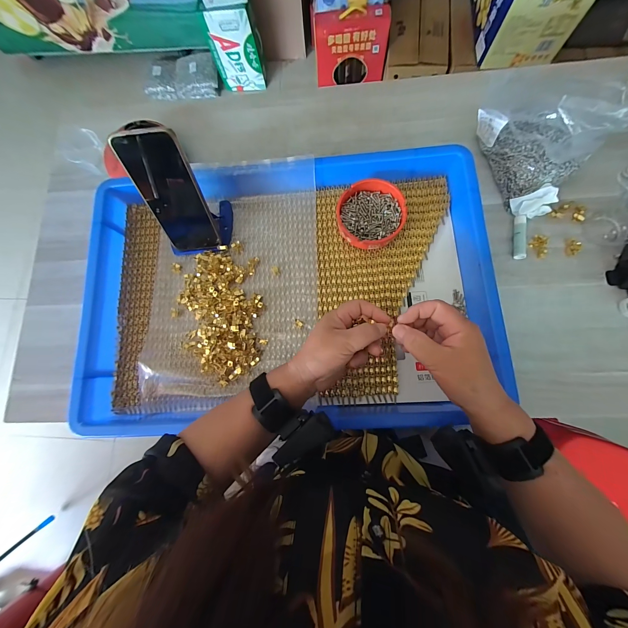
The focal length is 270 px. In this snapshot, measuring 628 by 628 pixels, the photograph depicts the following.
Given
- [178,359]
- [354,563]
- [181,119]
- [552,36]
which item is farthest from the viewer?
[552,36]

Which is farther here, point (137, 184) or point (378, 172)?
point (378, 172)

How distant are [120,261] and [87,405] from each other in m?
0.217

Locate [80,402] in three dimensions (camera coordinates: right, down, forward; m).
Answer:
(-0.308, 0.117, 0.352)

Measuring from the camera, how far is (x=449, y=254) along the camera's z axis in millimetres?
401

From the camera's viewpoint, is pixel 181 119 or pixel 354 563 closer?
pixel 354 563

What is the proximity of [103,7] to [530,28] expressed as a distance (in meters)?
1.767

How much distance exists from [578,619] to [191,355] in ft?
1.385

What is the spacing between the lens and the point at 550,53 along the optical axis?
102.9 cm

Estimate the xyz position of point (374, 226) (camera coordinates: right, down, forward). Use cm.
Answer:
(8.8, -13.0, 39.4)

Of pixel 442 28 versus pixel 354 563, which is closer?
pixel 354 563

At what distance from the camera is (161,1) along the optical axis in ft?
3.819

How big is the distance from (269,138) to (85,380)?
0.495 m

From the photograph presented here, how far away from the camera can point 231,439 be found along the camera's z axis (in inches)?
10.19

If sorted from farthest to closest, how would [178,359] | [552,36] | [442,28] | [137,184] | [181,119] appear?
[442,28] > [552,36] > [181,119] > [178,359] > [137,184]

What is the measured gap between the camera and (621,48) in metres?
1.058

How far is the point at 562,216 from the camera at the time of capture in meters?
0.424

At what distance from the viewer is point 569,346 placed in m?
0.389

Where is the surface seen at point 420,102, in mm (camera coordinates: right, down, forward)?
(178, -354, 448)

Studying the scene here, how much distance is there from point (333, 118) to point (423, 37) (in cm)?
112.9

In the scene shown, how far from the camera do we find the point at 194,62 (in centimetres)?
136.6

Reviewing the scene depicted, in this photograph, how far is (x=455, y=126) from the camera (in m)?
0.452

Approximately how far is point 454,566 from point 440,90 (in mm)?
601
